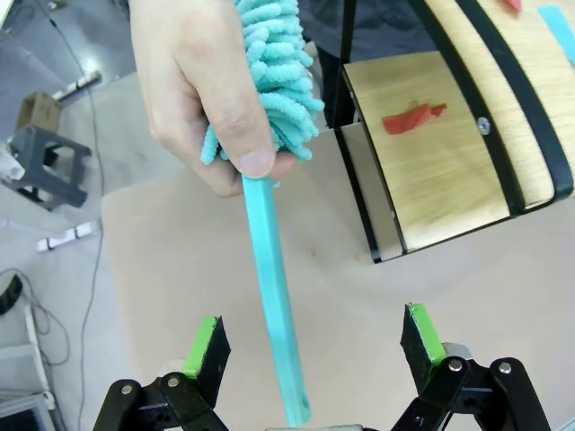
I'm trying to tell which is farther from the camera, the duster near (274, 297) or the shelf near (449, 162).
The more distant is the shelf.
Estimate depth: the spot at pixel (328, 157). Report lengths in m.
I'd say 0.463 meters.
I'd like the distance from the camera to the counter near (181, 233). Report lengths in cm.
Approximately 45.8 centimeters.
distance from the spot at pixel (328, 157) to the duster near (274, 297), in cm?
Roughly 34.4 centimeters.
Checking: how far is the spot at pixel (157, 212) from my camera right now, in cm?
46.7 centimeters from the camera.
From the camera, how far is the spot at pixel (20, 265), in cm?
It's roughly 142.6 centimeters from the lens.
